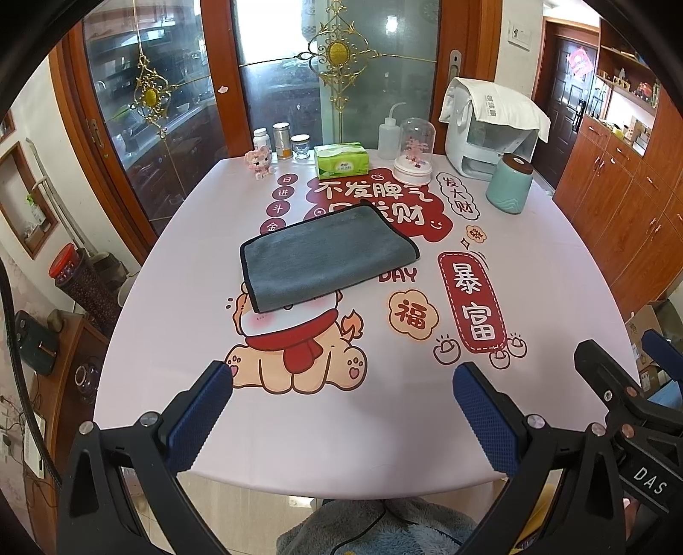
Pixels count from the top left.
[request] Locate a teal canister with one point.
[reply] (x=510, y=183)
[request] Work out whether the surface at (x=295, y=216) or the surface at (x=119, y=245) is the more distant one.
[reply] The surface at (x=119, y=245).
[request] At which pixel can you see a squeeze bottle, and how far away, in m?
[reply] (x=388, y=139), 0.667 meters
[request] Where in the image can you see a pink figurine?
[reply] (x=259, y=162)
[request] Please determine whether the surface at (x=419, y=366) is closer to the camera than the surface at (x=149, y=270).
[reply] Yep.
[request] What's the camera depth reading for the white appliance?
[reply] About 0.538 meters.
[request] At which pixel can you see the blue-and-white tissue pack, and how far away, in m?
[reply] I don't see the blue-and-white tissue pack anywhere in the frame.
